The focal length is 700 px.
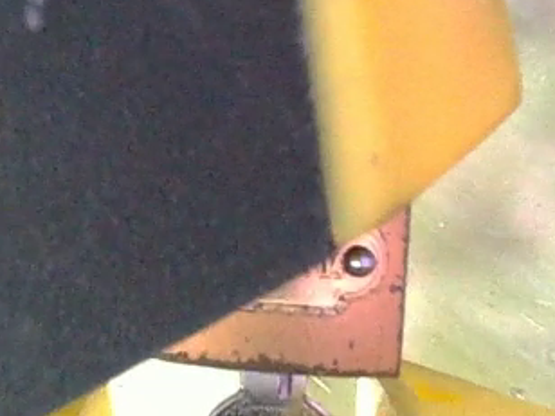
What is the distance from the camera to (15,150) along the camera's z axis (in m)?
0.04

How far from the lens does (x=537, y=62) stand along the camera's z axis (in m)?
0.10

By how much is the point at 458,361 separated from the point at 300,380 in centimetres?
3.2

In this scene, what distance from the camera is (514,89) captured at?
0.232 feet

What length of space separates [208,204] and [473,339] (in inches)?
2.67

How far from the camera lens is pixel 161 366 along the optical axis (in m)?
0.12

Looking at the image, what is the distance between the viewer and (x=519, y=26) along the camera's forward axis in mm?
107

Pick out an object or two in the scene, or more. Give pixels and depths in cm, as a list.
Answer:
- brass padlock [350, 292]: 7.4 cm

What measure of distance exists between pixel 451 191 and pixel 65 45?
7.5 cm

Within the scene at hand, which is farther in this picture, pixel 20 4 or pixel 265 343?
pixel 265 343

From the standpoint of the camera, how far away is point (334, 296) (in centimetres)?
7.4

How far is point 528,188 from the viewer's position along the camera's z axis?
104 millimetres

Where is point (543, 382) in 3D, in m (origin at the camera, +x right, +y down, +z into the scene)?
(0.035, 0.023, 0.100)

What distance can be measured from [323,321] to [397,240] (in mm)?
11

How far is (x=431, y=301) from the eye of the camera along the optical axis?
0.349ft

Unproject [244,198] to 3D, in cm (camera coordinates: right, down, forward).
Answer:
(-0.2, -0.1, 4.7)

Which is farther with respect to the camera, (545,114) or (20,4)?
(545,114)

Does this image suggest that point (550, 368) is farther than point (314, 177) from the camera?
Yes
